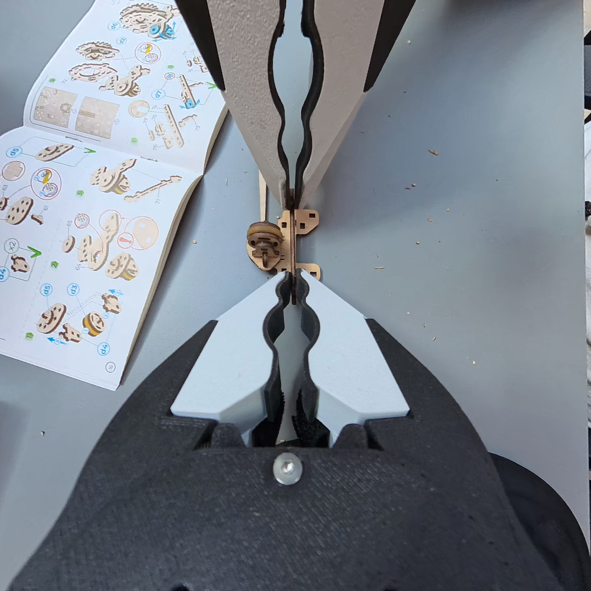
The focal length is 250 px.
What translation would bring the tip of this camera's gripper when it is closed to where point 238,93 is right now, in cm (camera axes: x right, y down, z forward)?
(-2.3, -6.9, -5.1)

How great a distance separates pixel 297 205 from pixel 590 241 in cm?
22.2

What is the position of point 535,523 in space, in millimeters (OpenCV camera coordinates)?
(118, 112, 121)

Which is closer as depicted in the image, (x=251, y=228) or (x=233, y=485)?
(x=233, y=485)

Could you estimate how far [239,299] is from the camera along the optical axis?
162 millimetres

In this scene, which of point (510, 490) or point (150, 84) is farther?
point (150, 84)

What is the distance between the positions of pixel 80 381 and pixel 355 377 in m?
0.173

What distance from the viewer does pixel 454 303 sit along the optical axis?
0.162m

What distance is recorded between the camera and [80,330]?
0.511ft

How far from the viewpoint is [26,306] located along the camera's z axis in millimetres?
158

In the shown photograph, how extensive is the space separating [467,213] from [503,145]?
0.063 m

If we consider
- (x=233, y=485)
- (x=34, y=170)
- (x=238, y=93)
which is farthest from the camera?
(x=34, y=170)

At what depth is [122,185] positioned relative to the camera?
0.165m

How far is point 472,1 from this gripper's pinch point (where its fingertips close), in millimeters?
281

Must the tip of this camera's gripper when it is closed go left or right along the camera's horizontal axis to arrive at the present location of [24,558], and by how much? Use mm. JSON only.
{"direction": "left", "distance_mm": 148}

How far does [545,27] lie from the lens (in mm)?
202

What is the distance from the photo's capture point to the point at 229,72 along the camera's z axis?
3.82 inches

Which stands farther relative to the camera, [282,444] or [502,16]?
[502,16]

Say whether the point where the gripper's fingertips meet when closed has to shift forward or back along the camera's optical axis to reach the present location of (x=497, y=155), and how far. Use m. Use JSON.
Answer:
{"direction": "forward", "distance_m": 0.029}

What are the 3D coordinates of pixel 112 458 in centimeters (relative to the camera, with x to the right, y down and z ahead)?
(-4.1, 3.7, 5.6)

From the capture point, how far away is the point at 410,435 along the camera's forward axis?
59 mm

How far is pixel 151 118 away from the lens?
18.0cm

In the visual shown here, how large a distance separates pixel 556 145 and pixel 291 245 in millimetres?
211

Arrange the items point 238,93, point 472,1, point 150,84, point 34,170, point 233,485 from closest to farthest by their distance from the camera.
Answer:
point 233,485 < point 238,93 < point 34,170 < point 150,84 < point 472,1

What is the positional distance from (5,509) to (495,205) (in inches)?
14.09

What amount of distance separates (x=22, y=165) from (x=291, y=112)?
18.9cm

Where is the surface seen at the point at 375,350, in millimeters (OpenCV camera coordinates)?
(27, 18, 82)
